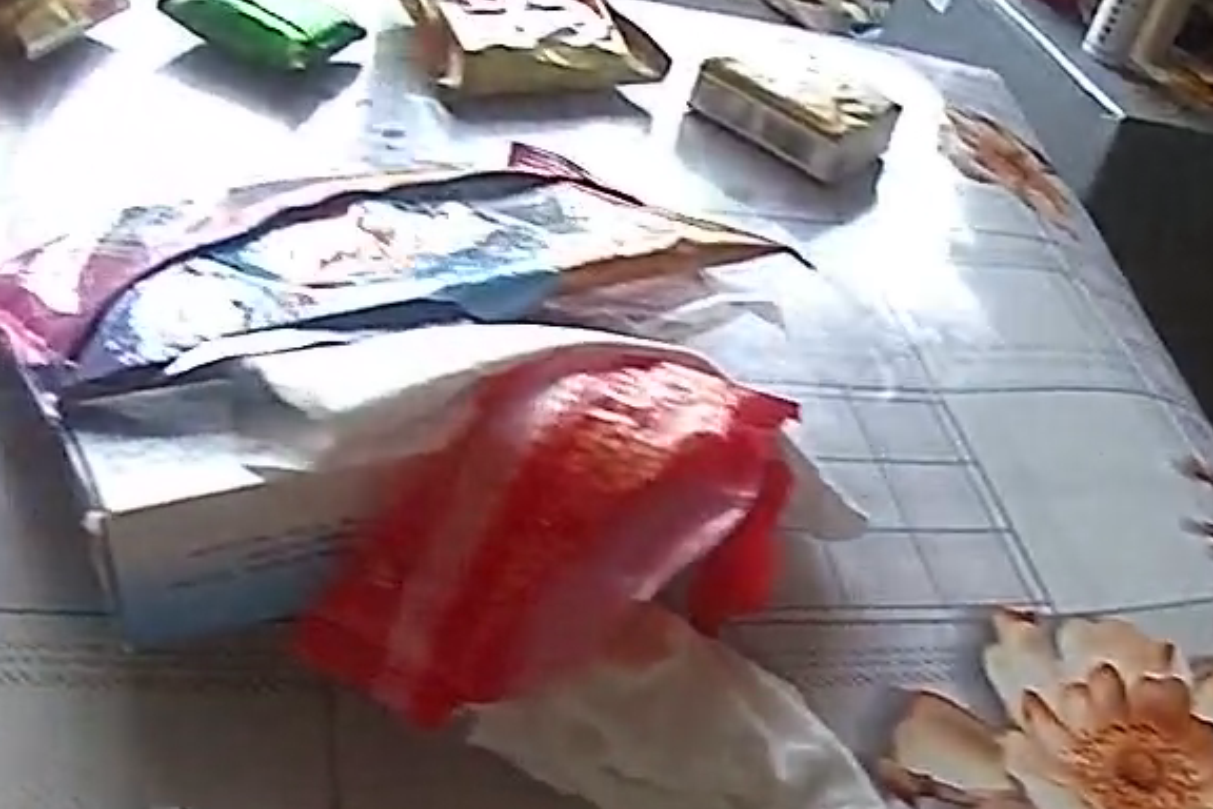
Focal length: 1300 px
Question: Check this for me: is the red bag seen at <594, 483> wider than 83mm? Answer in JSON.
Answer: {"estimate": false}

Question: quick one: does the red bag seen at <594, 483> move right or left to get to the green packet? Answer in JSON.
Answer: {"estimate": "left"}

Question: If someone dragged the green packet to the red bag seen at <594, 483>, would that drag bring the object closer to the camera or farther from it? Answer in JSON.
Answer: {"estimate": "closer"}

